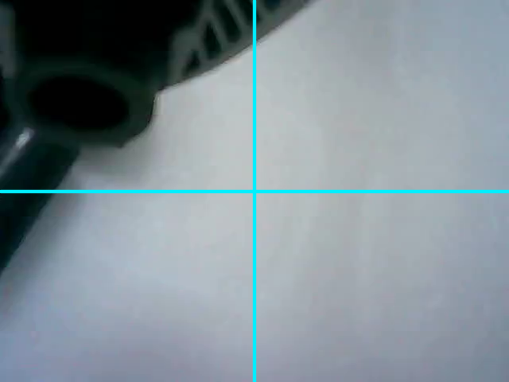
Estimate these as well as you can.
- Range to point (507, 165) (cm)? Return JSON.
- {"estimate_cm": 20.1}
